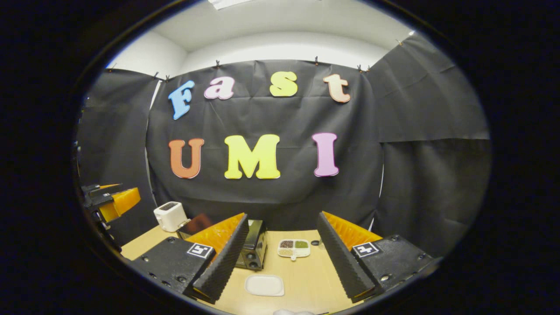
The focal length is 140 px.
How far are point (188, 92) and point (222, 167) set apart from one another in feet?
2.495

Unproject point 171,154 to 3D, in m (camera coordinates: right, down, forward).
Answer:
(-0.810, -0.049, 0.805)

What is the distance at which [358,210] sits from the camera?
827 mm

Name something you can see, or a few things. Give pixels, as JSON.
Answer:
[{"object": "white plate", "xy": [264, 285]}]

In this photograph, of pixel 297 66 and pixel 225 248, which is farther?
pixel 297 66

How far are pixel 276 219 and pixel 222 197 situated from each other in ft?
1.271

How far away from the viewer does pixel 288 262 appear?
0.479 meters

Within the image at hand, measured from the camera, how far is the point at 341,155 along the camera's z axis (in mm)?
857

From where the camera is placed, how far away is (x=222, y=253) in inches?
2.65

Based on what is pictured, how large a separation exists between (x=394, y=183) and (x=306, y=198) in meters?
0.614

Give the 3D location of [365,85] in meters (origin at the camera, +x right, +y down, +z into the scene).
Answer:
(0.731, -0.729, 0.872)

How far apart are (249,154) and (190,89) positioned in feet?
2.719

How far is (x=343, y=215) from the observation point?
2.733 ft

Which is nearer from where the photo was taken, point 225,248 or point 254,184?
point 225,248

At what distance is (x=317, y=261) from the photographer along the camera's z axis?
0.464 metres

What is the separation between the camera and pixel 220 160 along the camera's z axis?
0.840 metres

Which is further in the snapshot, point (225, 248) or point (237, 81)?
point (237, 81)

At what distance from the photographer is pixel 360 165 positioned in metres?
0.849
